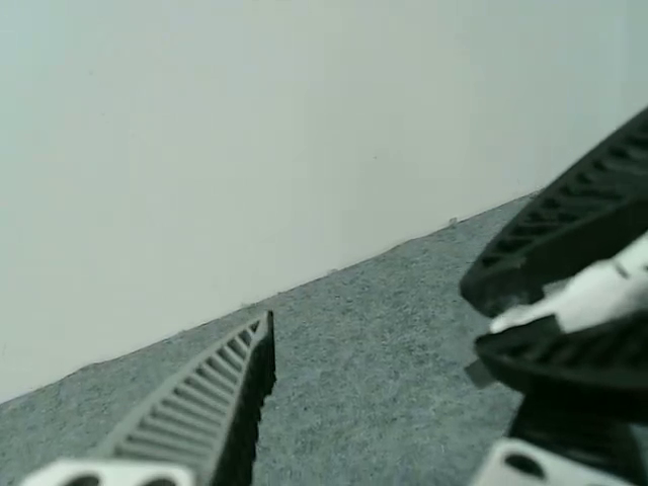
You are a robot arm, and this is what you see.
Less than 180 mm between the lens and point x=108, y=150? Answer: No
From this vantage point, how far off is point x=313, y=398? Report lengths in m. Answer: About 0.399 m
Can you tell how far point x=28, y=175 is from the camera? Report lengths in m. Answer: About 0.424 m
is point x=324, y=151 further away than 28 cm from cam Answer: Yes
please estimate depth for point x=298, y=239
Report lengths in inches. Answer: About 22.0 in
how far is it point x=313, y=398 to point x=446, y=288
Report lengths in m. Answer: About 0.208 m
